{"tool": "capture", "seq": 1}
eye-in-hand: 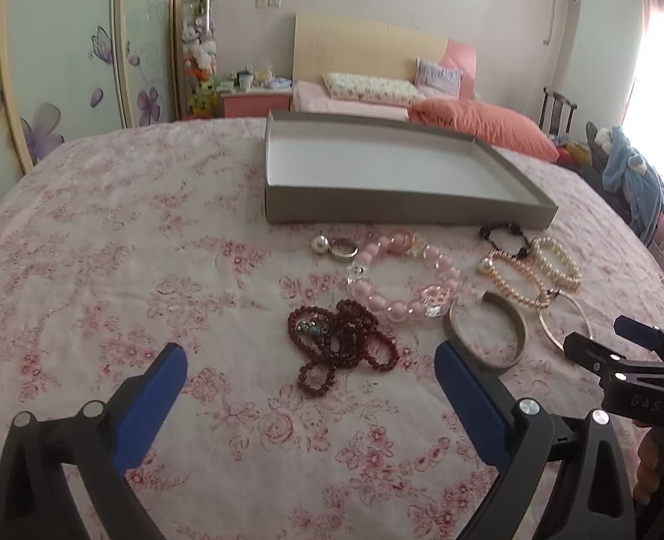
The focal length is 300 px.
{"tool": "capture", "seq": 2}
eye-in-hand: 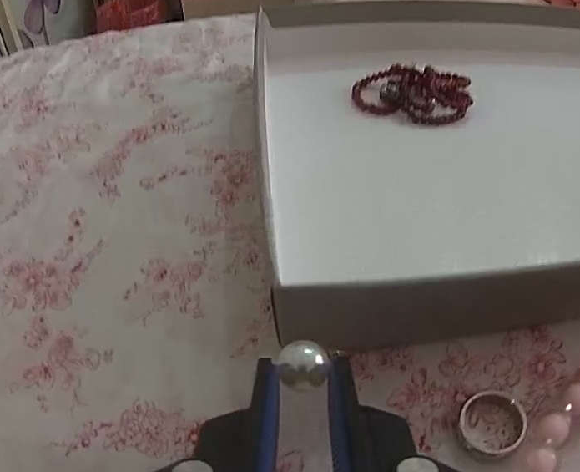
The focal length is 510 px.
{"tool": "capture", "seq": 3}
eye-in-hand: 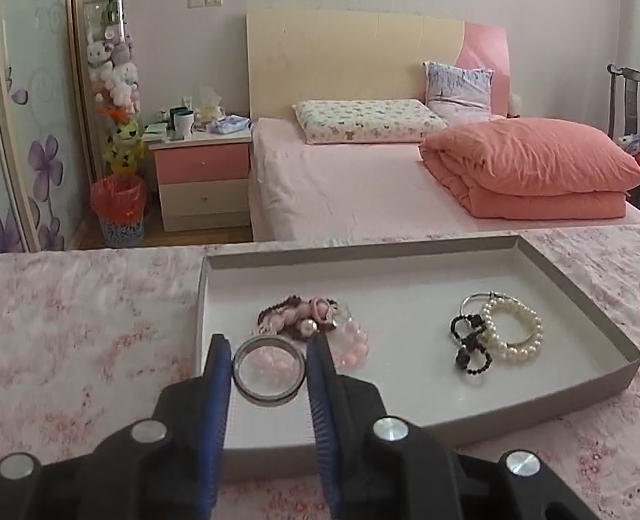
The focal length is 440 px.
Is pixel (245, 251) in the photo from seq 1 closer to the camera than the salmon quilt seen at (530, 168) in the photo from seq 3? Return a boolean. True
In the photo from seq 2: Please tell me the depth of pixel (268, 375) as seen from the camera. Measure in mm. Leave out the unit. 114
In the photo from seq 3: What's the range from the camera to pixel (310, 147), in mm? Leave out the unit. 1789
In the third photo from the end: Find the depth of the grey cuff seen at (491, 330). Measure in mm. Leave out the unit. 186
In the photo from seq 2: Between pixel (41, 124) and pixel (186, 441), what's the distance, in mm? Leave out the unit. 219
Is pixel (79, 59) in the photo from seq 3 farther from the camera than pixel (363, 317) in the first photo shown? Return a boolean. True
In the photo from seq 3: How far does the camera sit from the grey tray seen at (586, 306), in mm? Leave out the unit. 340
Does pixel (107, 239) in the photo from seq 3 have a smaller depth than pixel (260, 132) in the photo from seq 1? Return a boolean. False
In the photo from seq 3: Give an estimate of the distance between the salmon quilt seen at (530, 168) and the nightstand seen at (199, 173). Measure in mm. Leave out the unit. 1406
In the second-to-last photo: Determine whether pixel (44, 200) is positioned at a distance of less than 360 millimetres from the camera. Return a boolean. True
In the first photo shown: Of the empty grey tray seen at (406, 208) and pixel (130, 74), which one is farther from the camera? pixel (130, 74)
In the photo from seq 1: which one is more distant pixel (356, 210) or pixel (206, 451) pixel (356, 210)
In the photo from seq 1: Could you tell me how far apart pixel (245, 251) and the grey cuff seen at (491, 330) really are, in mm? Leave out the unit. 186
